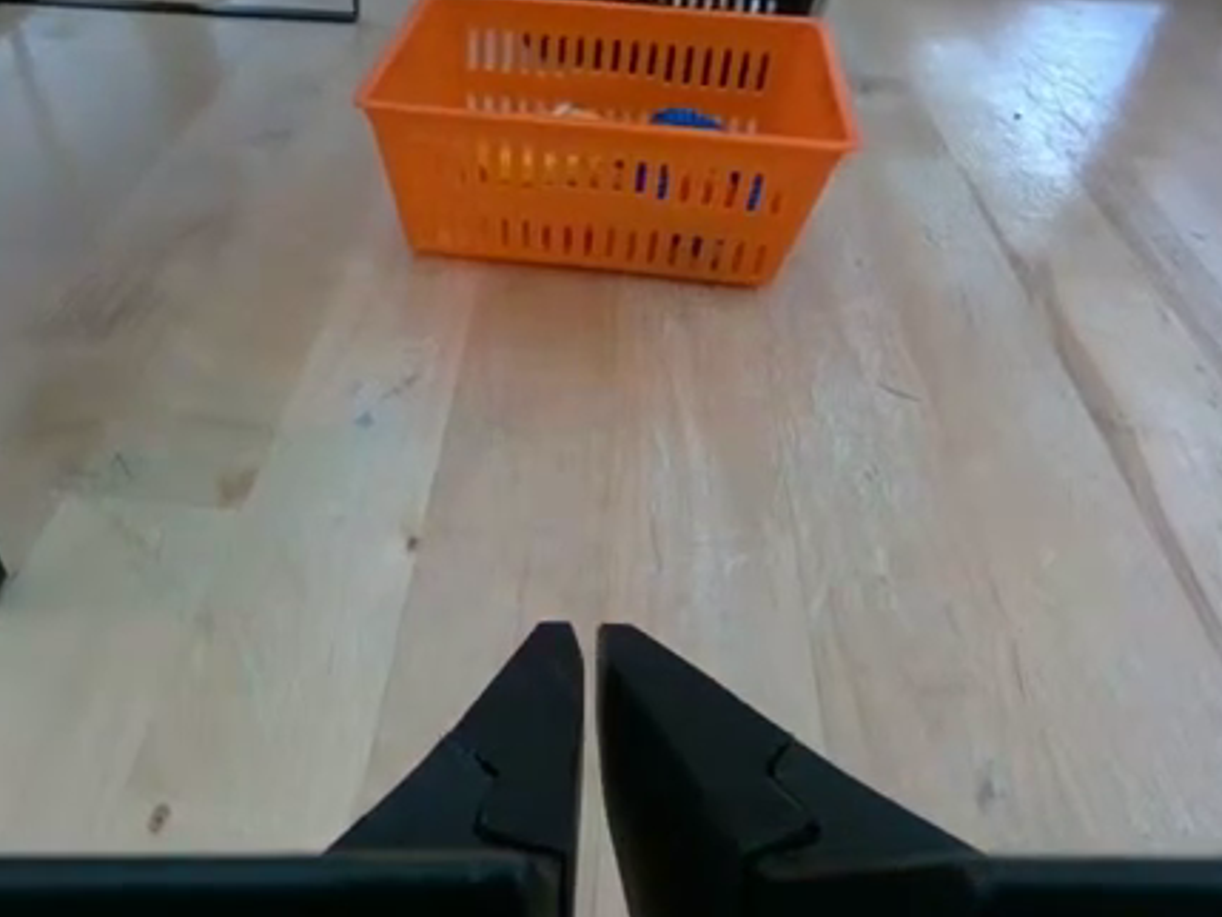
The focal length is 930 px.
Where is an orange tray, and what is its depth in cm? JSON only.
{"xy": [608, 138], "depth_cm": 28.3}
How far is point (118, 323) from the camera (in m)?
0.305
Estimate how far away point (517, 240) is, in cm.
32.0
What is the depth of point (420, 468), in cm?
25.8
